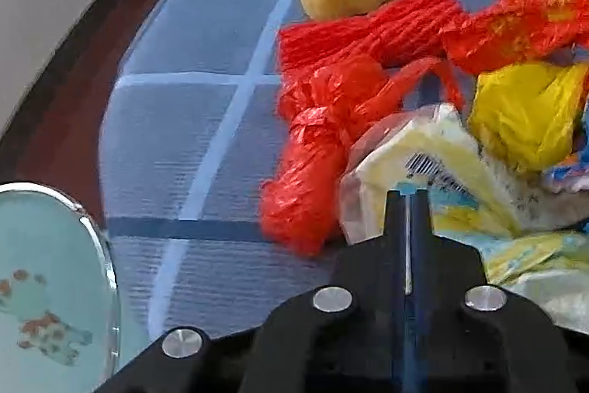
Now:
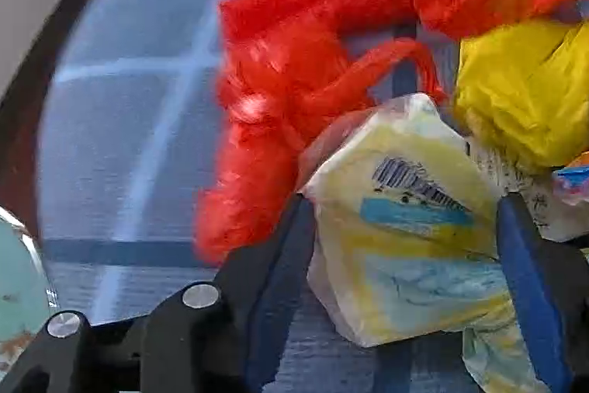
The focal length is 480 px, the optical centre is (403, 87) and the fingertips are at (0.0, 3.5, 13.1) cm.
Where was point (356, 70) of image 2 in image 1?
[394, 83]
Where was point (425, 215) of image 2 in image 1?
[443, 197]
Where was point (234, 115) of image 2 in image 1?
[299, 120]
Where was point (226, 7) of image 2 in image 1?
[283, 37]
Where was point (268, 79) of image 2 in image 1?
[329, 94]
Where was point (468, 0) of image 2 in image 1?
[485, 44]
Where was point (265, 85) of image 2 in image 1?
[326, 99]
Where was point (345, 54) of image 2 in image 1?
[386, 76]
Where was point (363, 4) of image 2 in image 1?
[400, 41]
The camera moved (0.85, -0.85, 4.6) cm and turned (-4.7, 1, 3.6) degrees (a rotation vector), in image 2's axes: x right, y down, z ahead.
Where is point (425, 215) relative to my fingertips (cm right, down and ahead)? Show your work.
In image 1: (443, 197)
Lens distortion: small
Corrected for the turn = (443, 197) rotated by (4.7, -1, -3.6) degrees = (440, 154)
Disparity in y = 154 - 215 = -61 px
Pixels from centre = 154 - 87 = 67 px
Depth = (focal length · move down - pixels from centre · move ahead) / disparity = (480 · (-0.85) - 67 · 4.6) / (-61) = (-408 - 308.2) / (-61) = -716.2 / (-61) = 11.7 cm
Right of the camera = (x - centre x) · depth / focal length = (425 - 403) · 11.7 / 480 = 0.5 cm
Down from the camera = (y - centre y) · depth / focal length = (215 - 87) · 11.7 / 480 = 3.1 cm
Offset = (right, down, depth) - fingertips = (0.5, 3.1, 11.7) - (0.0, 3.5, 13.1) = (0.5, -0.4, -1.4) cm
If I closed now, would that point be between the fingertips? yes
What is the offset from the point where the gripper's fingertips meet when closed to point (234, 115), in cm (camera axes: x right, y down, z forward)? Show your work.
In image 1: (299, 120)
Lens distortion: too large to triangulate
Depth ≈ 14.5 cm
Right of the camera ≈ -5.3 cm
Down from the camera ≈ 0.9 cm
Offset = (right, down, depth) - fingertips = (-5.3, 0.9, 14.5) - (0.0, 3.5, 13.1) = (-5.3, -2.6, 1.4) cm
If I closed now, would that point be between the fingertips? no
